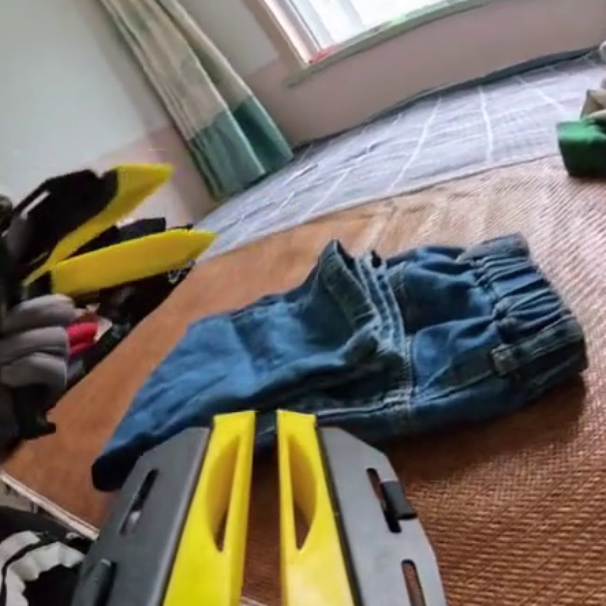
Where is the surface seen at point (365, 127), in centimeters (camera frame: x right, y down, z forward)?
(32.4, -93.6, 198.0)

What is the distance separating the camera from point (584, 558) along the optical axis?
0.134 metres

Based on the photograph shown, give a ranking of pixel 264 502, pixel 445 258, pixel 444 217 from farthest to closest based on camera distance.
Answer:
pixel 444 217
pixel 445 258
pixel 264 502

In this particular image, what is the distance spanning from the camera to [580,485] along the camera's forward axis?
16.8 centimetres

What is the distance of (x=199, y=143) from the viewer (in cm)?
240.8

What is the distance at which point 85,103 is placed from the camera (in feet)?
6.512

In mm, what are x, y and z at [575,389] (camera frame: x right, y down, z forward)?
(187, 46, 222)

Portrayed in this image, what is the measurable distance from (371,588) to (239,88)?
8.471 feet

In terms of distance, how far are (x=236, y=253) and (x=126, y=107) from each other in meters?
1.892

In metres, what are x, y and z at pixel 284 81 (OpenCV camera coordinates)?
(-0.091, -1.375, 2.240)

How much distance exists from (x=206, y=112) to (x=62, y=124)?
33.35 inches

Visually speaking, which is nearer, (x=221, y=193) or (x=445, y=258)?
(x=445, y=258)

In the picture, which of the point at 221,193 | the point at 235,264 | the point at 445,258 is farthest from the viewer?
the point at 221,193

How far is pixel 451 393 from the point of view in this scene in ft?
0.806

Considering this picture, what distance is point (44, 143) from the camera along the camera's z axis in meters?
1.765

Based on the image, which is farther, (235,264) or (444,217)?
(235,264)

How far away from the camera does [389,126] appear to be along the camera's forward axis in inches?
66.98

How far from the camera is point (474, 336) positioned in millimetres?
265

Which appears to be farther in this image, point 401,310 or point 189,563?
point 401,310

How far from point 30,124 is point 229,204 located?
1207 mm

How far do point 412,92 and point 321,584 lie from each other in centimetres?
238.3

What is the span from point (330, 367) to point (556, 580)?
205 millimetres

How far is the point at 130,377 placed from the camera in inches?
25.13
